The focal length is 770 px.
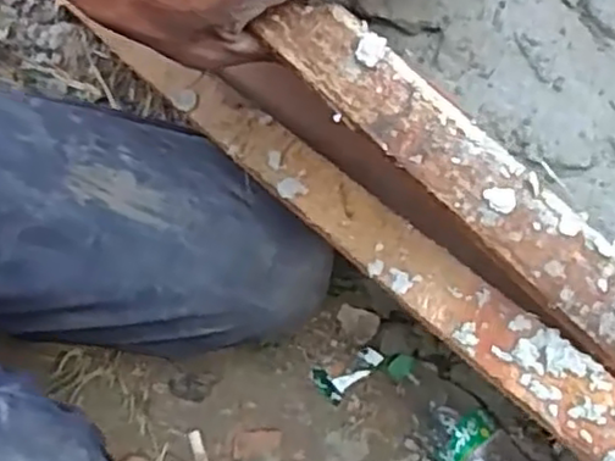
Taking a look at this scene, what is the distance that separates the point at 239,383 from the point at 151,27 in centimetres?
37.1

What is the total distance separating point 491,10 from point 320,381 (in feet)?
1.21

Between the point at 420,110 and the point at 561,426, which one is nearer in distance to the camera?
the point at 561,426

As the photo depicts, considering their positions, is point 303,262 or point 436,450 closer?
point 303,262

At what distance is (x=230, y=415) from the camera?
627mm

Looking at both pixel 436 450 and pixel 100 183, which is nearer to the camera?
pixel 100 183

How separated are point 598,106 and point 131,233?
11.81 inches

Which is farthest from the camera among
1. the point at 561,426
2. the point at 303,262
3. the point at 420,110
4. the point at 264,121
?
the point at 303,262

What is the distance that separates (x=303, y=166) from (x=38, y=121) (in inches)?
7.19

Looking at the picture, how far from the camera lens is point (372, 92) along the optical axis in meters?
0.32

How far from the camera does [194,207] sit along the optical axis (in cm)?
51.7

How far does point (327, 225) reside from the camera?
0.40 meters

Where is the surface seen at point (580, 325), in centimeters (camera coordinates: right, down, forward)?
(10.1, 3.5, 27.8)

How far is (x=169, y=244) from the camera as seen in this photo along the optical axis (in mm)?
511

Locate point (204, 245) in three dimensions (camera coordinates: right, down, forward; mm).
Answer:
(-66, 10, 520)

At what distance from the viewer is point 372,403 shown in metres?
0.63

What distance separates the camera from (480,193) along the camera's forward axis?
29.7 cm

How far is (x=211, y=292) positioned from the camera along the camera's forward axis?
52.7 cm

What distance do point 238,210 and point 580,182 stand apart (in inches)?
10.42

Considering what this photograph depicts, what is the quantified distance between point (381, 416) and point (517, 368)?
337mm

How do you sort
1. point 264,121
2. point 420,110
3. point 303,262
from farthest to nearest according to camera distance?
point 303,262, point 264,121, point 420,110

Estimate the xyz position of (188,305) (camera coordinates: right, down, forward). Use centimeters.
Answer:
(-7.6, 4.9, 52.2)

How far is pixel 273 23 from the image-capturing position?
0.33 meters
